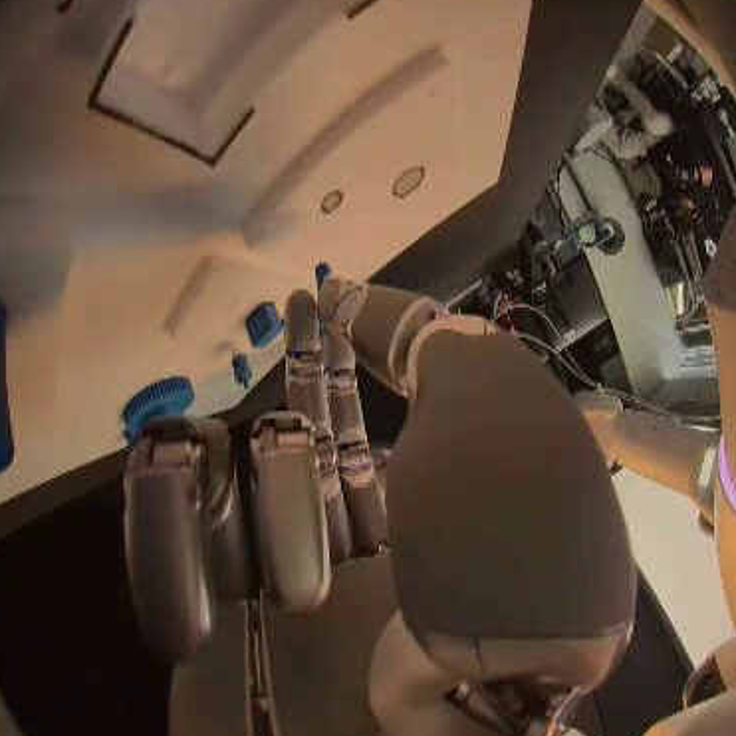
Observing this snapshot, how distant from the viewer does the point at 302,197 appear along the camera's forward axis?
0.117 m

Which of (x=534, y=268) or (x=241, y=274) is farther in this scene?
(x=534, y=268)

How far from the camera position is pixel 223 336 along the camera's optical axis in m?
0.182

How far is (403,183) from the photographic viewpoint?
151 millimetres

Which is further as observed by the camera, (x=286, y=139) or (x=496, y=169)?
(x=496, y=169)

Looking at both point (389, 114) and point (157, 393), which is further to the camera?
point (157, 393)

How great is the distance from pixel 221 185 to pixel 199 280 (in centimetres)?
5.0

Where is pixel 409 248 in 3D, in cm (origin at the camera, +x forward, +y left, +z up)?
(26.4, -4.1, 9.9)

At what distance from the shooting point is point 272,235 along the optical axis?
12.9 centimetres

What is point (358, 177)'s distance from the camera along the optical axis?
0.126m

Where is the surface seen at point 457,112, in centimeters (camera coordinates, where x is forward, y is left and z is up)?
(11.6, -4.4, 11.2)

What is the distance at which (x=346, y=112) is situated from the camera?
9.2 centimetres

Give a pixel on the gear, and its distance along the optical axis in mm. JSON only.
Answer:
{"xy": [155, 405], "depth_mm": 175}

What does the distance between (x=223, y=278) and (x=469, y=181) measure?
19.2 centimetres

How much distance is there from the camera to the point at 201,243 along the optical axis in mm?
107

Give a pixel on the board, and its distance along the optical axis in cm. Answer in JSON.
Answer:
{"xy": [227, 143], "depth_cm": 6.2}

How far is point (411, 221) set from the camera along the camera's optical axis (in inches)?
8.09

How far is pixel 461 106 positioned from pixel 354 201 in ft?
0.240

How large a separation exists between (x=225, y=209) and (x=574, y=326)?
4.962 ft
